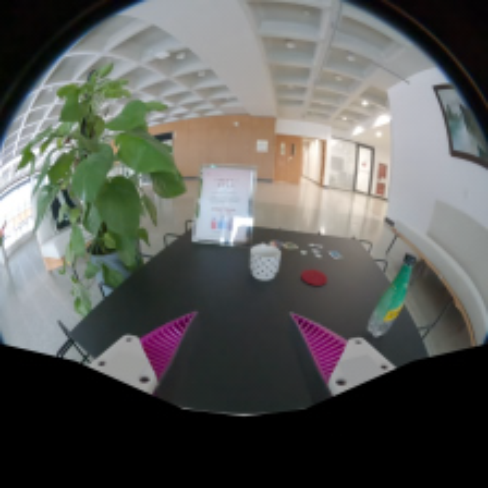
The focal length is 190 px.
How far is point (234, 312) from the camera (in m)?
0.427
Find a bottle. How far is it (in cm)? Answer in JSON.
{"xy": [393, 297], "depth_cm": 29.0}
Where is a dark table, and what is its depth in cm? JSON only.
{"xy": [218, 327], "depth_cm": 37.9}
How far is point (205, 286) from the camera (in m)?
0.516
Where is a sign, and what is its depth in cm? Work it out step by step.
Location: (225, 203)
Edges: (199, 203), (251, 208)
Size in pixels = sqrt((251 - 199)^2 + (208 - 203)^2) = 52 px
Physical size ≈ 21.8 cm
Depth = focal length * physical size / size in pixels = 190 * 21.8 / 52 = 79.7 cm
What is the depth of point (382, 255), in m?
1.714
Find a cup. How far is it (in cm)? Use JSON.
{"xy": [264, 262], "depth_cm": 52.8}
